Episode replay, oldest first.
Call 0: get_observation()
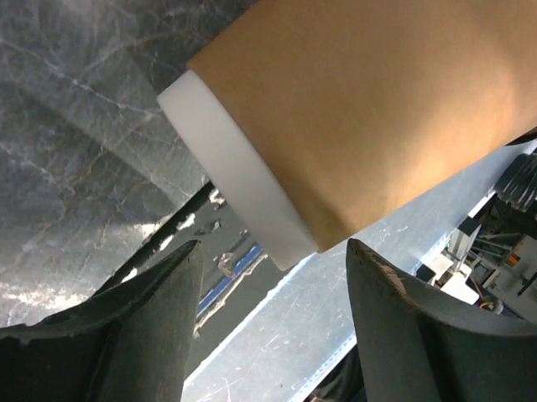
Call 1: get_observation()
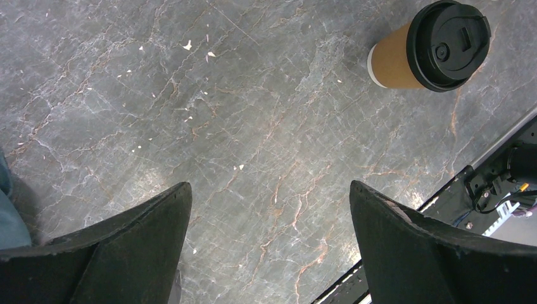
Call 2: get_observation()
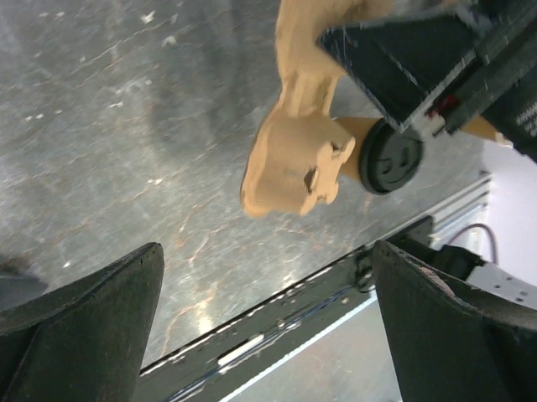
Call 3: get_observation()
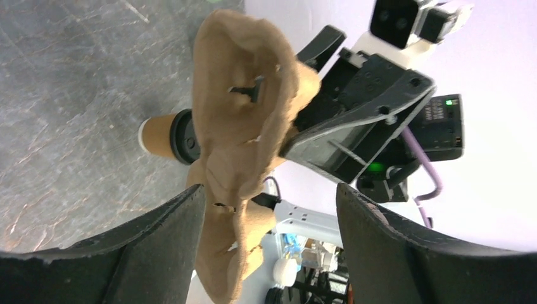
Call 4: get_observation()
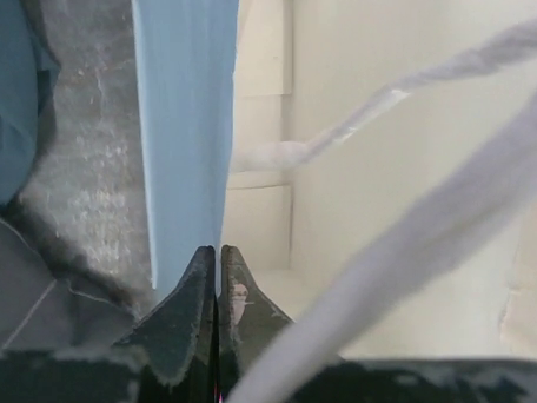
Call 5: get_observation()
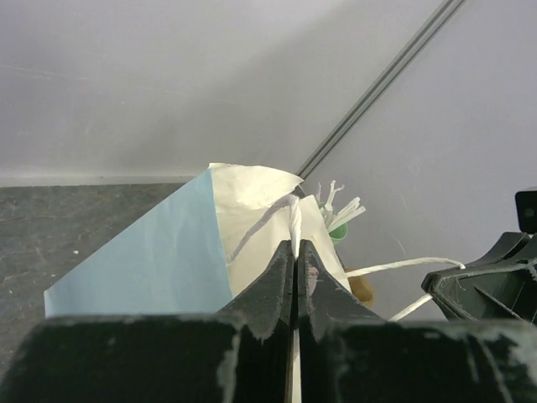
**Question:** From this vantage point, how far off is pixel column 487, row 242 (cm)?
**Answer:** Approx. 75.0 centimeters.

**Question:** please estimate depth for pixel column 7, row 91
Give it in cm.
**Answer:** Approx. 58.0 centimeters.

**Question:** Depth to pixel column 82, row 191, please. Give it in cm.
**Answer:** Approx. 75.8 centimeters.

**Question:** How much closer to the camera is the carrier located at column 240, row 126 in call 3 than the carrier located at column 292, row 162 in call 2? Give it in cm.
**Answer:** 6.5 centimeters.

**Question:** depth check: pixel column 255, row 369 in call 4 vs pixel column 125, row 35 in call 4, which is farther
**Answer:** Pixel column 125, row 35 in call 4.

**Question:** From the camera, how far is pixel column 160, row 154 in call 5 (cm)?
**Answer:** Approx. 83.1 centimeters.

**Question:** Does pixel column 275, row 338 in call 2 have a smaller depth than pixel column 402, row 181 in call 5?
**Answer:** Yes.

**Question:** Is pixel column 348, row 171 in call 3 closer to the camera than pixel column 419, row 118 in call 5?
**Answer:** Yes.

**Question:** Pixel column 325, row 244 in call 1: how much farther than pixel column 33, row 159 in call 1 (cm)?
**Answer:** Approx. 10.3 centimeters.

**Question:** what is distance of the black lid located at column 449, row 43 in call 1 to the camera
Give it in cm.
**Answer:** Approx. 26.1 centimeters.

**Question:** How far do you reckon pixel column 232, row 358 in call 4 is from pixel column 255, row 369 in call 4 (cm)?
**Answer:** Approx. 0.7 centimeters.

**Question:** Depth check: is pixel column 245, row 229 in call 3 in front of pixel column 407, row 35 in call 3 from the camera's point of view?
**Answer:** Yes.

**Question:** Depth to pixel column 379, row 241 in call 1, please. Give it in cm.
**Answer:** Approx. 10.6 centimeters.

